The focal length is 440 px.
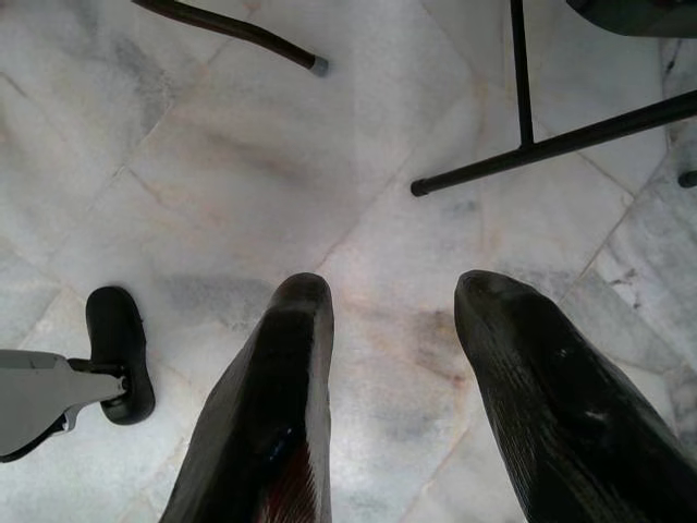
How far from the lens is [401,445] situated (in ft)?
2.142

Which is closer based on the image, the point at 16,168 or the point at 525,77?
the point at 525,77

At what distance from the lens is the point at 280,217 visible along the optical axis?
0.658 m

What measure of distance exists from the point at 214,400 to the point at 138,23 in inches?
30.25

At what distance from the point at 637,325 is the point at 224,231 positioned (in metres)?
0.650

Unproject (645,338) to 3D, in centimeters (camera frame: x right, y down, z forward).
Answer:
(46.1, 12.3, 68.6)

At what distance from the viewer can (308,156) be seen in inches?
26.18

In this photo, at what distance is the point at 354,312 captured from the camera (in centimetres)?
65.8

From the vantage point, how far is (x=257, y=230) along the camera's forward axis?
2.150 ft

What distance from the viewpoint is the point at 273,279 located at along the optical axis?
65.3cm

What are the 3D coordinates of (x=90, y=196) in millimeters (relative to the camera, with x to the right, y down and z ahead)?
(-381, -92, 648)

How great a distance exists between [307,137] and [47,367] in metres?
0.439

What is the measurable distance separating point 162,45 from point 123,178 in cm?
21.1

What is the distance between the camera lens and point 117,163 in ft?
2.138

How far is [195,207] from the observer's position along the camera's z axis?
0.653 m

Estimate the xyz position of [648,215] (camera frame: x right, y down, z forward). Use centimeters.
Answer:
(47.3, -7.0, 69.6)

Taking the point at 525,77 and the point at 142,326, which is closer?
the point at 525,77

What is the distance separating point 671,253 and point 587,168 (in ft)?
0.617

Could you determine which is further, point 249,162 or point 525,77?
point 249,162

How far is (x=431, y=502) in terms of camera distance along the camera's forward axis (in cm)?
65.1

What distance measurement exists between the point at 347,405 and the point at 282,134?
16.37 inches
